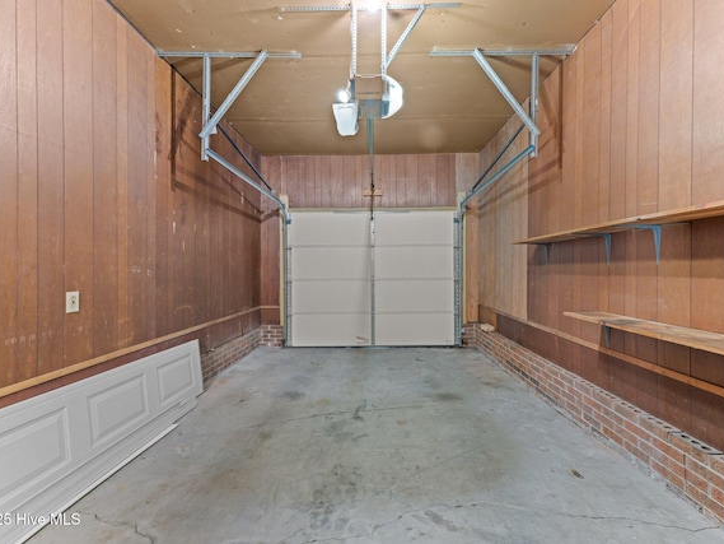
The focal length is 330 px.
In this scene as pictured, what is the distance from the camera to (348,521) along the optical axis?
154cm

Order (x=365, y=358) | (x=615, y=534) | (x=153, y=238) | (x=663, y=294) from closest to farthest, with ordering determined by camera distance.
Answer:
(x=615, y=534) → (x=663, y=294) → (x=153, y=238) → (x=365, y=358)

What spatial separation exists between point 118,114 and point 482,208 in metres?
4.17

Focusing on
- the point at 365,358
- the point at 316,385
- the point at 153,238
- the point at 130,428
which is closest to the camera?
the point at 130,428

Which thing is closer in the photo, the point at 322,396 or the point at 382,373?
the point at 322,396

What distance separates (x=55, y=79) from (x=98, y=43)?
1.53 feet

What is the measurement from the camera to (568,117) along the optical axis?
8.33ft

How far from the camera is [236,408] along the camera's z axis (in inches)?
112

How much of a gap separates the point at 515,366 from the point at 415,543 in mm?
2514

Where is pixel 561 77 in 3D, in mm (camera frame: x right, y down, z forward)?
(1613, -1569, 2622)

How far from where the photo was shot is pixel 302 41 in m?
2.44

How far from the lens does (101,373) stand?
2.06 m

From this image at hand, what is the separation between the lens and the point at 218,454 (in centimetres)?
214

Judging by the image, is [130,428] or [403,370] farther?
[403,370]

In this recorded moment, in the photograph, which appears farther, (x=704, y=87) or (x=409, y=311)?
(x=409, y=311)

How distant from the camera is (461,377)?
356cm

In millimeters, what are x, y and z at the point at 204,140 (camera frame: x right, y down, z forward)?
(-1304, -1088, 2789)

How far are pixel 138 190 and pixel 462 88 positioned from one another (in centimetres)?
286

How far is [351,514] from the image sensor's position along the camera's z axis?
159cm

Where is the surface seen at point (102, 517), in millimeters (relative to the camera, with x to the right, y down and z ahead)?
(-1232, 1168, 1614)

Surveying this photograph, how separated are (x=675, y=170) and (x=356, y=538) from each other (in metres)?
2.34

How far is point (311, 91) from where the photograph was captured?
10.3 feet

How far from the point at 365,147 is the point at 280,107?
1.49 meters
